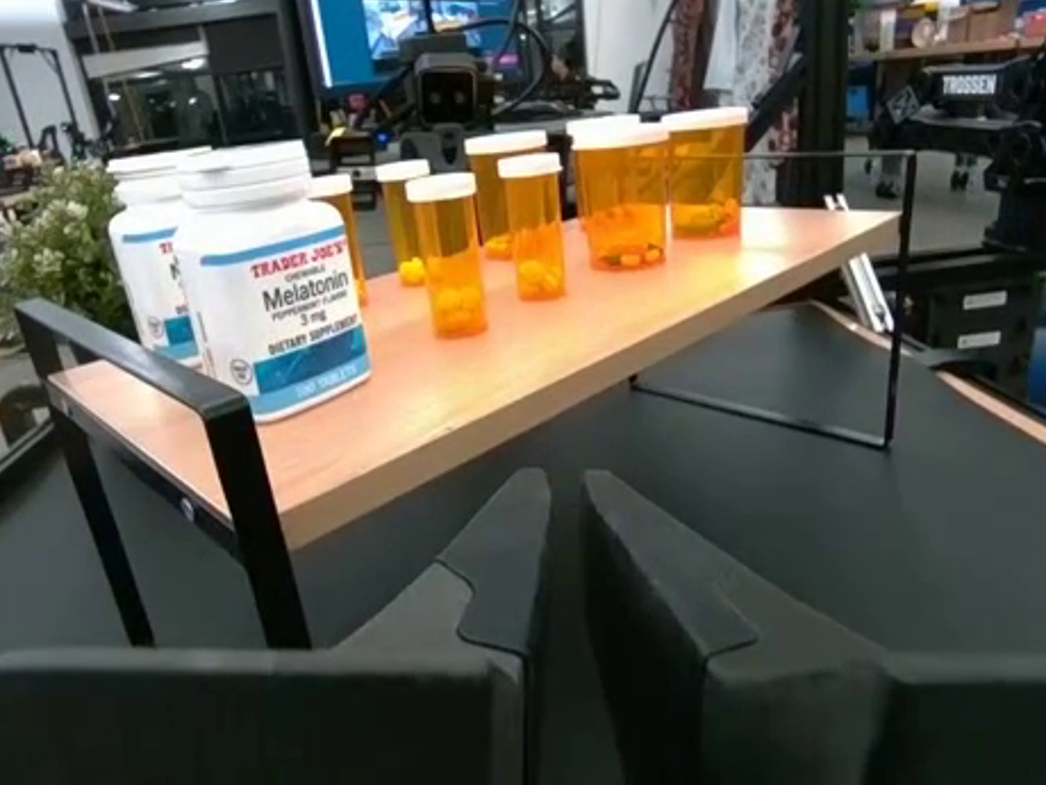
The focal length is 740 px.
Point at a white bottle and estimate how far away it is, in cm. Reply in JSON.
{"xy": [264, 240], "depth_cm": 22.1}
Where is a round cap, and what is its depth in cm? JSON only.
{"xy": [526, 167], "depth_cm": 31.1}
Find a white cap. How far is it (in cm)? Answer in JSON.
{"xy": [451, 185], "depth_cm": 27.7}
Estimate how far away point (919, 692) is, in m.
0.04
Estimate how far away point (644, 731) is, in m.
0.08
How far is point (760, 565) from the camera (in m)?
0.37
